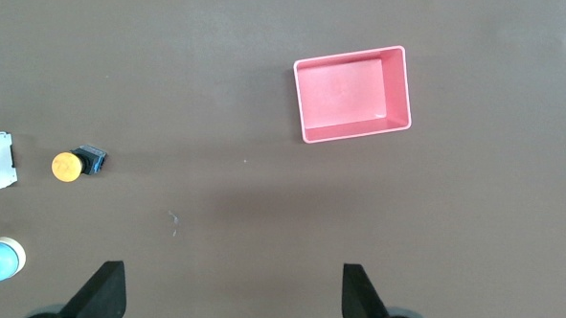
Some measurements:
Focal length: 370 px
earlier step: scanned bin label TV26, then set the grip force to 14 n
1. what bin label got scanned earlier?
the bin label scanned was TV26.
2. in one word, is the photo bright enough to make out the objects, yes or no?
yes
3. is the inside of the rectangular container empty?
yes, there's nothing inside it.
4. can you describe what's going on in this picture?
it's a view down onto a plain grey-brown surface with a pink rectangular tray toward the upper right. on the left there's a small dark item with a round yellow-orange end, plus a white object and a round blue and white one cut off by the edge. two dark gripper fingers poke in from the bottom.
5. Is the pink box seen at 355,133 less than 190 mm from where the fingers end? (Y/N)
N
